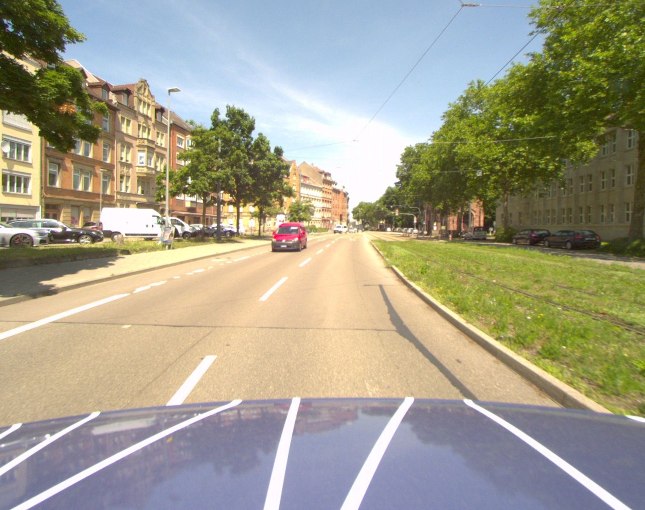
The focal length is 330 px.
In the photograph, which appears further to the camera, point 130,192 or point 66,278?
point 130,192

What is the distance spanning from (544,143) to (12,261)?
2494cm

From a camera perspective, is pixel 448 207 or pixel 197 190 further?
pixel 448 207

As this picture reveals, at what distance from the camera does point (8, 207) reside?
24519mm

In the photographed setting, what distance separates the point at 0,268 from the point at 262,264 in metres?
8.67

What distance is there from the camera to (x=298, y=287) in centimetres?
898

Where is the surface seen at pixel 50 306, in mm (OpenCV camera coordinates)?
(-5940, 1130, 6897)

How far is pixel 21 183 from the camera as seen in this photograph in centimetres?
2546

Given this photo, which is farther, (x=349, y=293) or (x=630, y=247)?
(x=630, y=247)

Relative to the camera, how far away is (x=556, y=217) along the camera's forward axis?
4474 centimetres

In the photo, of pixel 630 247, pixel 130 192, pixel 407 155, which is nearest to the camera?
pixel 630 247

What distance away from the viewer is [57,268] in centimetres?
1046

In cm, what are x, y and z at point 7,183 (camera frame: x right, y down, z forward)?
(-2513, -567, 2428)

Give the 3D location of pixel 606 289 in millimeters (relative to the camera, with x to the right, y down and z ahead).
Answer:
(6422, 744, 8262)

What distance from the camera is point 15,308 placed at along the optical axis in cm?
657

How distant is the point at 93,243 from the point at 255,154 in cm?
1658

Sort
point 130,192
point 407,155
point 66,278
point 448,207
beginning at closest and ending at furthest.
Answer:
1. point 66,278
2. point 130,192
3. point 407,155
4. point 448,207

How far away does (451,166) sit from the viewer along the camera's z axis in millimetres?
38168

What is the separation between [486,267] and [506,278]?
2.75 meters

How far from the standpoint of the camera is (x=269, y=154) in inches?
1190

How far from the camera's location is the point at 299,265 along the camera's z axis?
538 inches

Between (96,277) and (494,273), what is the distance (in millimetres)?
12089

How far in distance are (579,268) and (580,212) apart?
35.9m
